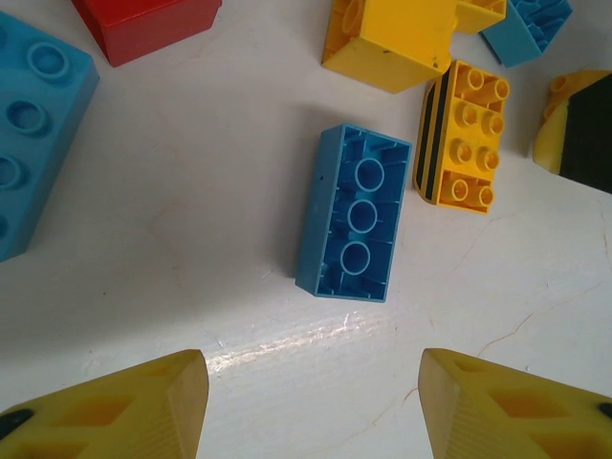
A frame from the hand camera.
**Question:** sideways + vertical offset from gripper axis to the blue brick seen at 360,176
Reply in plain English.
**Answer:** The move is 1.9 centimeters to the right and 2.6 centimeters up.

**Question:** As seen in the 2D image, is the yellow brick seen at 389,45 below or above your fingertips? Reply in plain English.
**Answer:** In the 2D image, the yellow brick seen at 389,45 is above the fingertips.

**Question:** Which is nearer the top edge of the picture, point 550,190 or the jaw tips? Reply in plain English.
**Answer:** Point 550,190 is nearer the top of the picture than the jaw tips.

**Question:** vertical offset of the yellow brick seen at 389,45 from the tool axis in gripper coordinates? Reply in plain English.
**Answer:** In the gripper's frame, the vertical correction needed to align with the yellow brick seen at 389,45 is 7.3 centimeters up.

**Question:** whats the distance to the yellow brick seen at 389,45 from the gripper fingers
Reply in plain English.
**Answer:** Around 11.0 centimeters, I'd say.

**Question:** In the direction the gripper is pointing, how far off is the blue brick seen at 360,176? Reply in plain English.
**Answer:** Approx. 7.5 centimeters.

